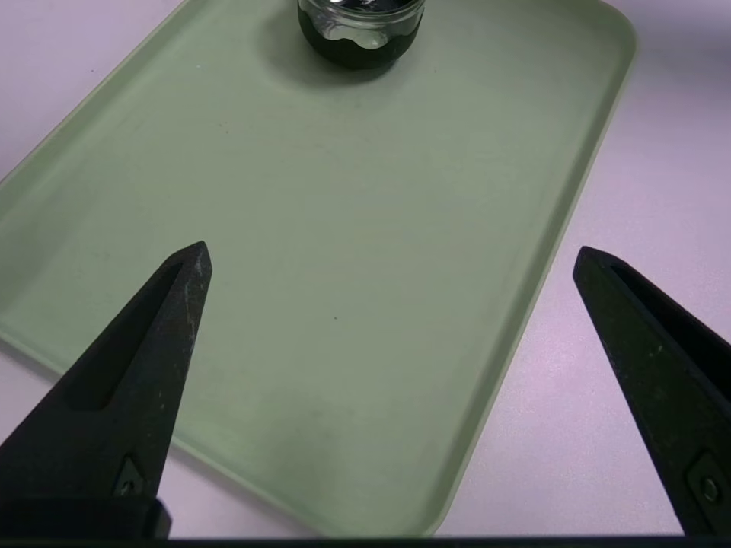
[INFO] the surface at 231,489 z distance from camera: 22 cm
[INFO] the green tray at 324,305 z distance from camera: 25 cm
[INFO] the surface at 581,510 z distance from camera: 23 cm
